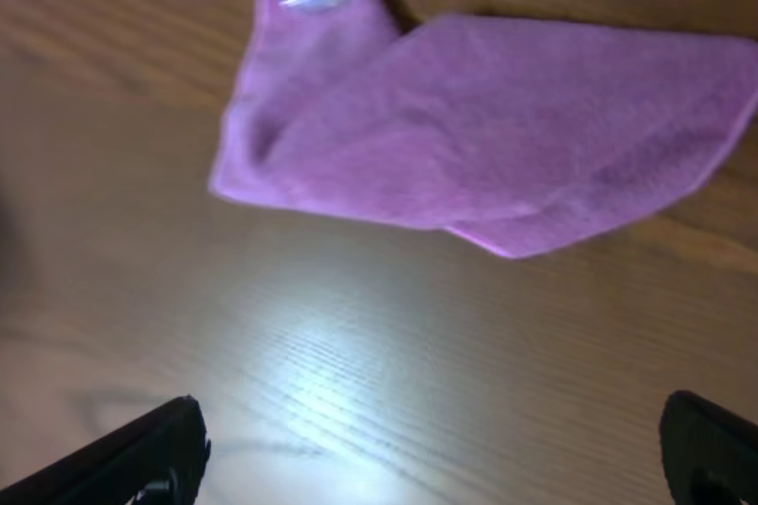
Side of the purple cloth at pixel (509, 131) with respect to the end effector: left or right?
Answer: Hmm, right.
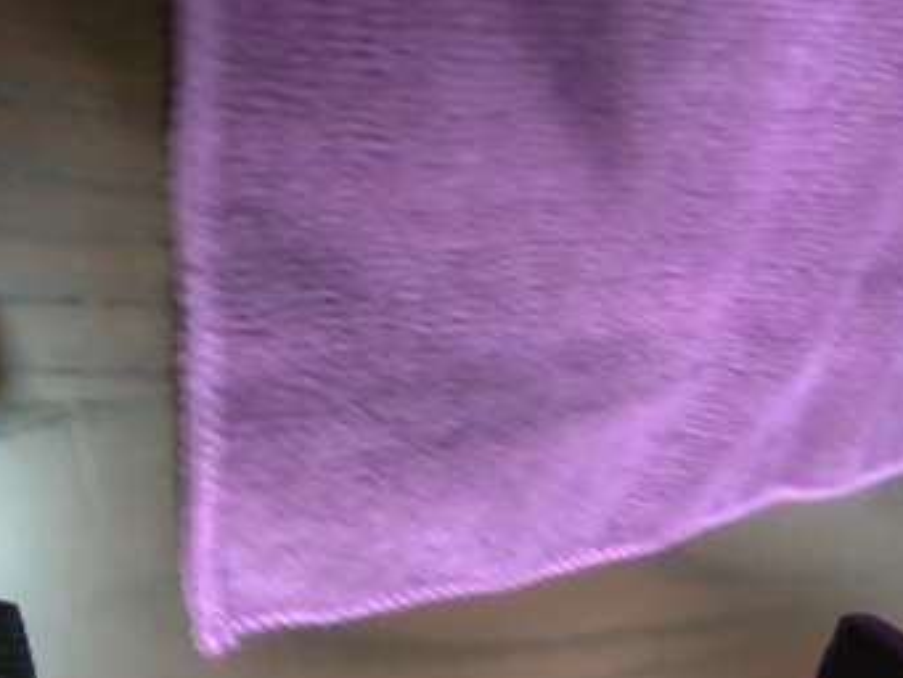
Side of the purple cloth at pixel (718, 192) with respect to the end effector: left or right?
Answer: Hmm, right.
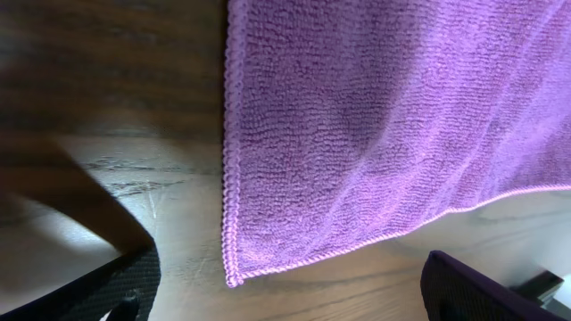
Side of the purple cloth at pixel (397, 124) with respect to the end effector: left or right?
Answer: Hmm, right.
